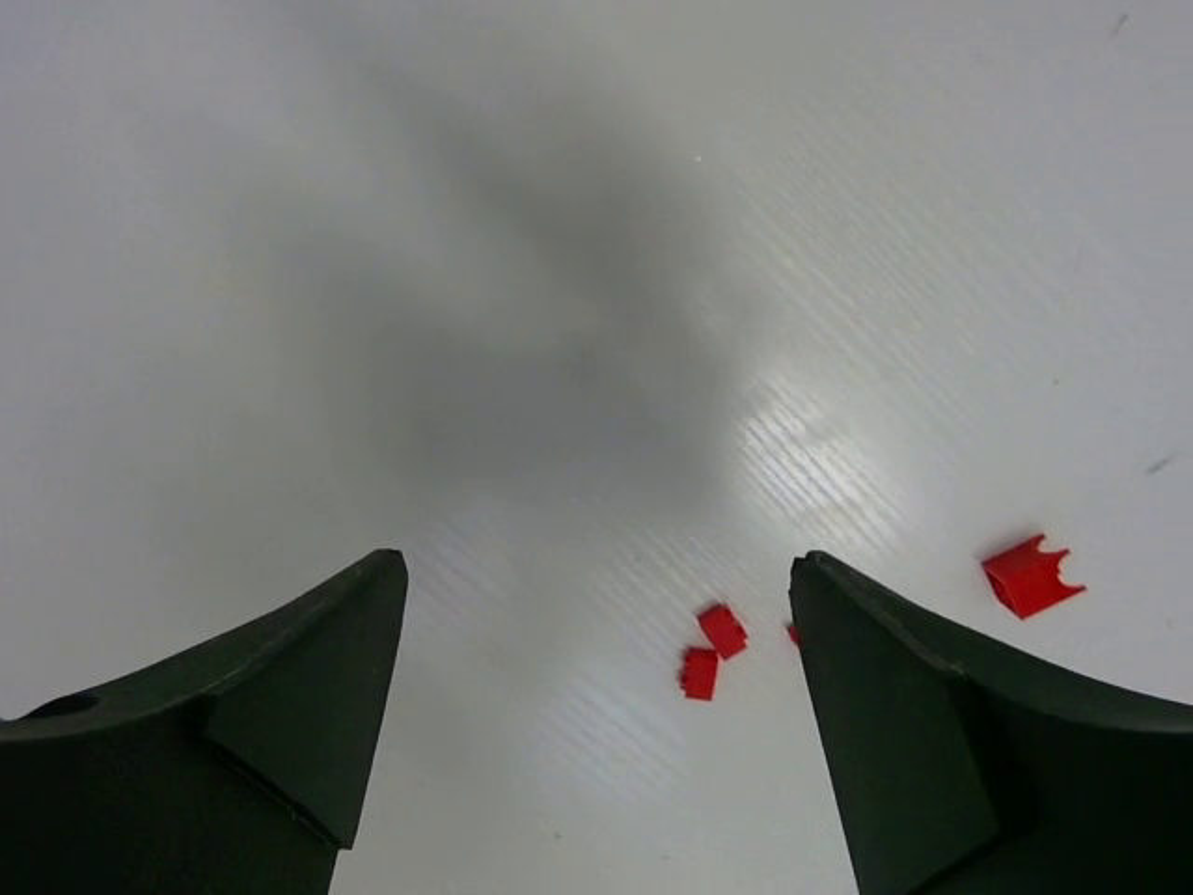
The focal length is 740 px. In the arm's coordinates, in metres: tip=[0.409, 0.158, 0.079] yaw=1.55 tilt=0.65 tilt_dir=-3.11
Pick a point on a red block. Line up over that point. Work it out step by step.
Red block: pixel (1026, 573)
Where the gripper would land: (611, 463)
Error right in the image ≈ 0.134 m
Error up in the image ≈ -0.035 m
Image right, in the arm's axes = (cos(yaw), sin(yaw)) = (cos(1.55), sin(1.55)) = (0.021, 1.000)
Image up, in the arm's axes = (-sin(yaw), cos(yaw)) = (-1.000, 0.021)
Move = error right * image right + error up * image up = 0.134 * (0.021, 1.000) + (-0.035) * (-1.000, 0.021) = (0.038, 0.133) m
New position = tip + move = (0.409, 0.158) + (0.038, 0.133) = (0.447, 0.291) m
Length of the move = sqrt(0.038^2 + 0.133^2) = 0.138 m
Lined up before moving (within 0.02 m)? 0.138 >= 0.02, so no
